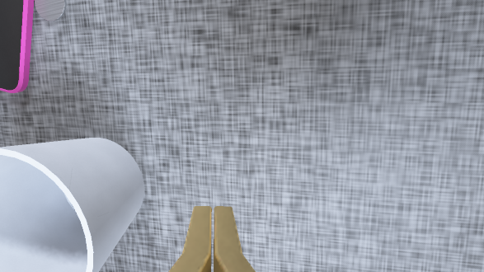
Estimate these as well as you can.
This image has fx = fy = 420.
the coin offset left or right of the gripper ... 97 millimeters left.
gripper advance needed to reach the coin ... 158 millimeters.
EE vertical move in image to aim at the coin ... Up.
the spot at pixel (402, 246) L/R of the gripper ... Right.
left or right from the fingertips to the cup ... Left.
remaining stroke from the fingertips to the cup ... 101 millimeters.
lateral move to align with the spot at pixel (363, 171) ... 80 millimeters right.
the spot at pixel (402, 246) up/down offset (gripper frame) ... 68 millimeters down.
